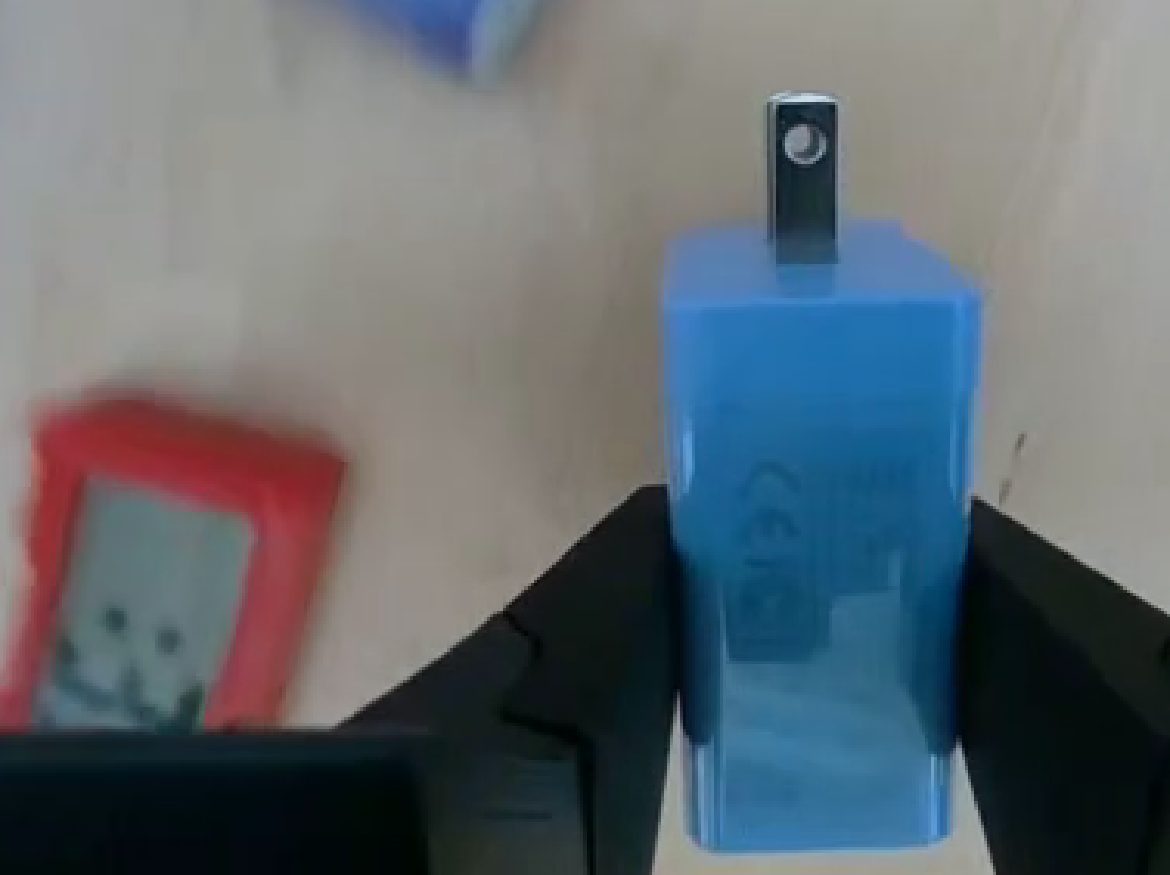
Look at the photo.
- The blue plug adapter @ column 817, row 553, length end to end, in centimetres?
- ~7.3 centimeters
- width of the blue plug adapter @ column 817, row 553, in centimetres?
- ~2.6 centimeters
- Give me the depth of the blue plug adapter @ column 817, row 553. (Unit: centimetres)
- ~8.8 centimeters
